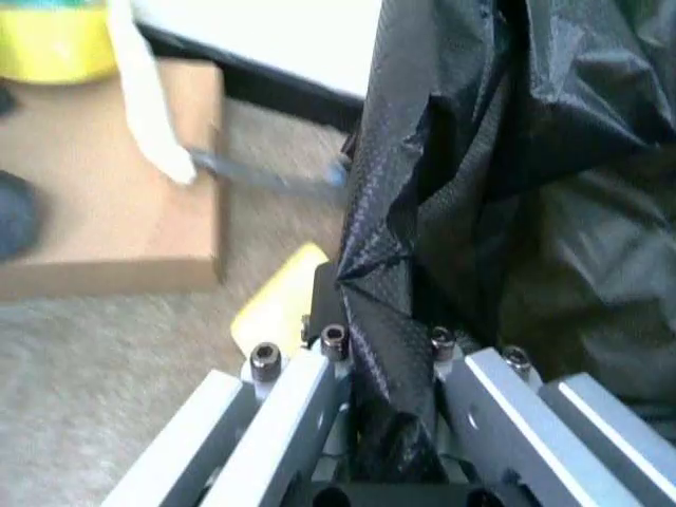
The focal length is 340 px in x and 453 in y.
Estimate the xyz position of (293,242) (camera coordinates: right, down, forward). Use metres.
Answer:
(-0.051, -0.013, 0.389)

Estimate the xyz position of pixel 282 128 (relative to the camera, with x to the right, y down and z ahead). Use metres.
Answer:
(-0.072, -0.125, 0.438)

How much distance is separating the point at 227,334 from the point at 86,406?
0.415 ft

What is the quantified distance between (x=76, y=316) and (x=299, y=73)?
0.992ft

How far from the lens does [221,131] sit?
382 mm

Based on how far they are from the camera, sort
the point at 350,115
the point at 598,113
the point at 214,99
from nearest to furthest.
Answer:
the point at 598,113 → the point at 214,99 → the point at 350,115

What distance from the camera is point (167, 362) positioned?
0.320 meters

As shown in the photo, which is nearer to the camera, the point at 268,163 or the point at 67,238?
the point at 67,238

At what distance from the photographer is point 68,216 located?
29.0 cm

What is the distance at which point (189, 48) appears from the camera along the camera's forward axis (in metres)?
0.397

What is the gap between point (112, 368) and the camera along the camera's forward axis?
308 mm

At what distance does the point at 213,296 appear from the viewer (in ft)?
1.149

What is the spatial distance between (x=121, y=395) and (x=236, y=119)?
0.265 meters

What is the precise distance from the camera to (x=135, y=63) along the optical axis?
0.301 meters

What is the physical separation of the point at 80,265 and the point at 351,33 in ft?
1.011

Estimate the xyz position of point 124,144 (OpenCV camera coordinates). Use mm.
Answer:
(-204, -81, 320)

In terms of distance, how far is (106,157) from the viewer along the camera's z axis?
0.313m

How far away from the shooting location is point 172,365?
1.051 feet

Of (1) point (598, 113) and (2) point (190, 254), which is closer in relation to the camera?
(1) point (598, 113)

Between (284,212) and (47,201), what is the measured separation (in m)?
0.220

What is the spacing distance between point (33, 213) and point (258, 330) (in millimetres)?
199

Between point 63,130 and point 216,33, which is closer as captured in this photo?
point 63,130

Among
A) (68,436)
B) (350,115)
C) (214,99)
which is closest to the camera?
(68,436)
